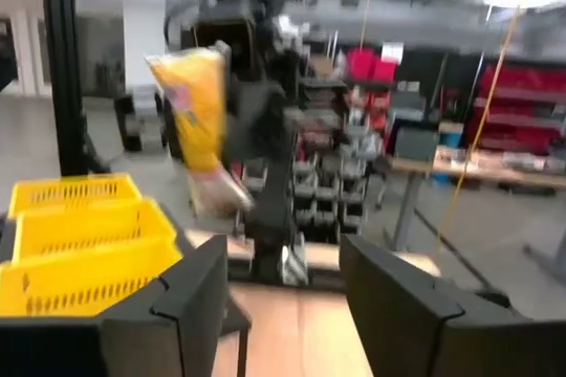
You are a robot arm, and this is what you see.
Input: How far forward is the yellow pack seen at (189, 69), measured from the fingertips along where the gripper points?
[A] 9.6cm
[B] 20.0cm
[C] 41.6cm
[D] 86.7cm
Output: A
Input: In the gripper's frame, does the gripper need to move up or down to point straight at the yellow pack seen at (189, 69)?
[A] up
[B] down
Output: A
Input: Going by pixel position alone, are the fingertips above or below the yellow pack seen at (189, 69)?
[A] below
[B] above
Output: A
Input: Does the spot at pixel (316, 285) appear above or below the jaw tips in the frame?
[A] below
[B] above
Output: A
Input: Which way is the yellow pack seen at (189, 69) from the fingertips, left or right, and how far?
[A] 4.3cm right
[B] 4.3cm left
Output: B
